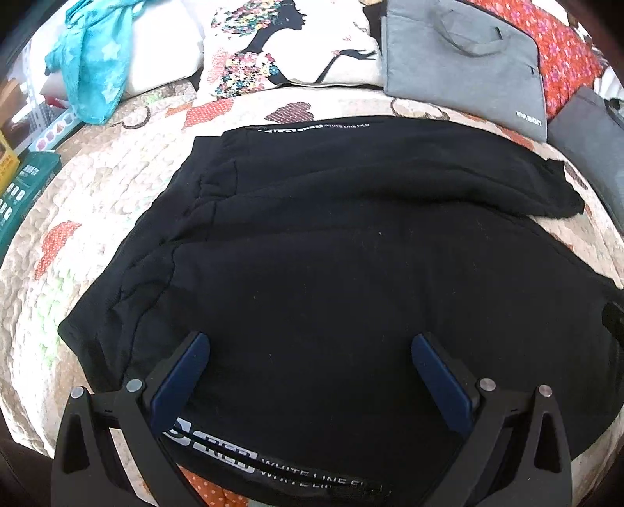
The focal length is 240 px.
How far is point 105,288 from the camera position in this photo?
11.2 cm

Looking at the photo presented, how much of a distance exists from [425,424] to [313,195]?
150mm

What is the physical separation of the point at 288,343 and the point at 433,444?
0.086 metres

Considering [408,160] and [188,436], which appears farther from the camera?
[408,160]

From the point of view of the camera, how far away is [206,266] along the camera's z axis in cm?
12.7

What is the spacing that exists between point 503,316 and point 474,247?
48mm

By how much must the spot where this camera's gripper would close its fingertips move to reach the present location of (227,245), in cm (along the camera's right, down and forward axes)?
(-4.9, -4.5, 0.5)

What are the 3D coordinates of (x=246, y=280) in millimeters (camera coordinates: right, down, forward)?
(-34, 10, 123)

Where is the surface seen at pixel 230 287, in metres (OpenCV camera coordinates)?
(-0.042, 0.013, 0.121)

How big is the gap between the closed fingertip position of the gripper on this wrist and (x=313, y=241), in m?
0.047

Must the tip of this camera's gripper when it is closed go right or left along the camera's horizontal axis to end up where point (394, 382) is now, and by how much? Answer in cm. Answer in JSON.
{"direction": "right", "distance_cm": 3.8}

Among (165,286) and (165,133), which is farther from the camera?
(165,133)

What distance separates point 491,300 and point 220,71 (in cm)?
51.2

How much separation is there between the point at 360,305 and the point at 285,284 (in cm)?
3.9

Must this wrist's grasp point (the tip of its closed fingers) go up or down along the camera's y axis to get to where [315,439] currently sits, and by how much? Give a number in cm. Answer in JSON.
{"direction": "down", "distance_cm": 4.0}

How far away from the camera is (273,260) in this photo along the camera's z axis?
0.423 feet

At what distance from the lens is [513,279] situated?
0.368ft

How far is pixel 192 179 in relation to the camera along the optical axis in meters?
0.183

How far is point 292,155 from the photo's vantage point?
0.659 ft

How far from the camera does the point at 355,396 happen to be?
0.299 ft

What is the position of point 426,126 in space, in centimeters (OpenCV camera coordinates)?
(13.6, -16.1, 22.7)

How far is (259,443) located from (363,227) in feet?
0.420

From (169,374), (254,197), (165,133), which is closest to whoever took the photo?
(169,374)

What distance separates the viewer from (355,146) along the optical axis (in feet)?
0.667

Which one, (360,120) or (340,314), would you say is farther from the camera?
(360,120)

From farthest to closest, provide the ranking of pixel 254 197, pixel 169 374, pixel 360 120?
pixel 360 120 → pixel 254 197 → pixel 169 374

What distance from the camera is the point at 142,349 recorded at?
0.324 ft
